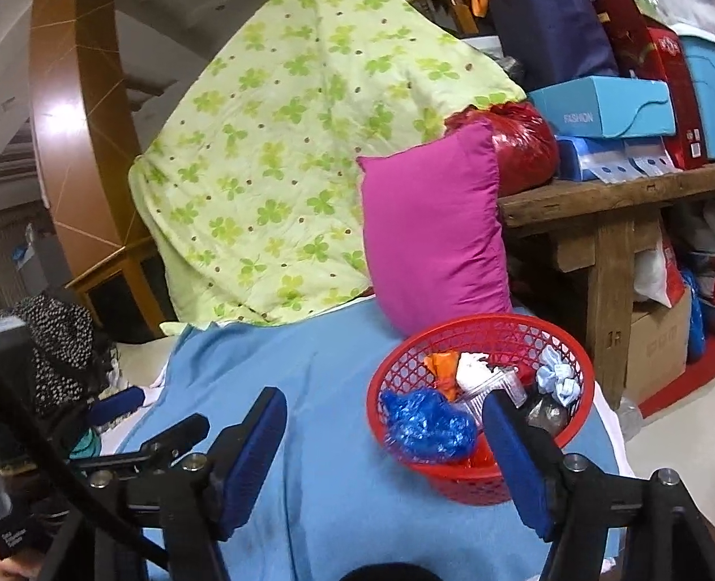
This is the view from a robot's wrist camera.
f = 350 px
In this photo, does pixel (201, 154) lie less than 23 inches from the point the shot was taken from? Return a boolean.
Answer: False
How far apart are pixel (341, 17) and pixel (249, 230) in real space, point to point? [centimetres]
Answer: 84.9 centimetres.
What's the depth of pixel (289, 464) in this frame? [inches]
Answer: 18.7 inches.
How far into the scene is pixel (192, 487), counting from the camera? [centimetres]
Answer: 7.6 centimetres.
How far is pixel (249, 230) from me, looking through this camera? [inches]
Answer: 49.3 inches.
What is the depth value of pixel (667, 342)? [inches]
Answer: 25.6 inches.
